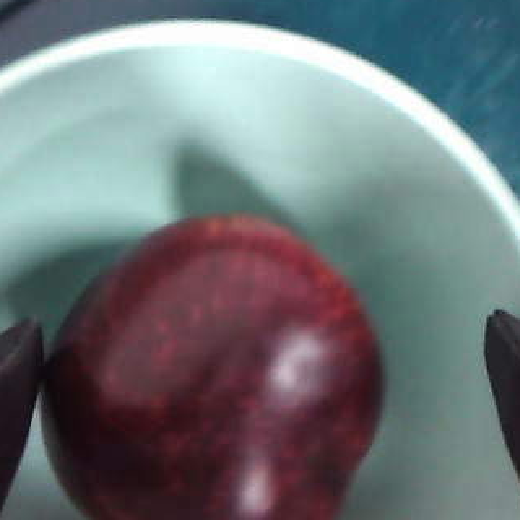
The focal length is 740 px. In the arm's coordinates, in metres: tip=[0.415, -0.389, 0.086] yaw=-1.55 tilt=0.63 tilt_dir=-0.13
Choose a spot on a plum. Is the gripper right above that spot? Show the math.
Plum: at (212, 379)
Going straight down, the gripper lands at: (273, 336)
Error right in the image: about -0.010 m
Error up in the image: about -0.007 m
Image right, in the arm's axes = (cos(yaw), sin(yaw)) = (cos(-1.55), sin(-1.55)) = (0.021, -1.000)
Image up, in the arm's axes = (-sin(yaw), cos(yaw)) = (1.000, 0.021)
Move = error right * image right + error up * image up = -0.010 * (0.021, -1.000) + (-0.007) * (1.000, 0.021) = (-0.007, 0.010) m
Target = tip + move = (0.415, -0.389) + (-0.007, 0.010) = (0.408, -0.379) m
Length of the move = sqrt((-0.007)^2 + 0.010^2) = 0.012 m
Lined up (within 0.02 m)? 0.012 < 0.02, so yes
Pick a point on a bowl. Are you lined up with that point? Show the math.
Bowl: at (418, 190)
Going straight down, the gripper lands at: (273, 336)
Error right in the image: about 0.029 m
Error up in the image: about 0.026 m
Image right, in the arm's axes = (cos(yaw), sin(yaw)) = (cos(-1.55), sin(-1.55)) = (0.021, -1.000)
Image up, in the arm's axes = (-sin(yaw), cos(yaw)) = (1.000, 0.021)
Move = error right * image right + error up * image up = 0.029 * (0.021, -1.000) + 0.026 * (1.000, 0.021) = (0.027, -0.028) m
Target = tip + move = (0.415, -0.389) + (0.027, -0.028) = (0.442, -0.417) m
Length of the move = sqrt(0.027^2 + (-0.028)^2) = 0.039 m
Lined up (within 0.02 m)? 0.039 >= 0.02, so no
